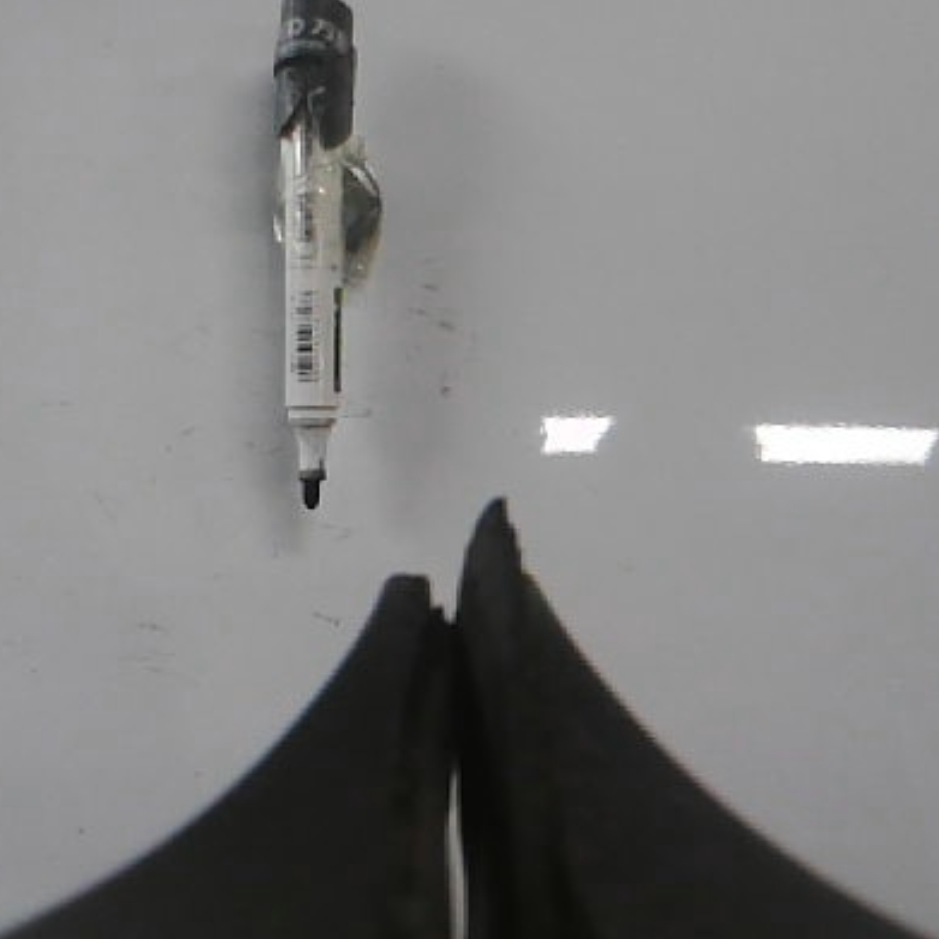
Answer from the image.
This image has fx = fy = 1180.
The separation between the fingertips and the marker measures 204 millimetres.
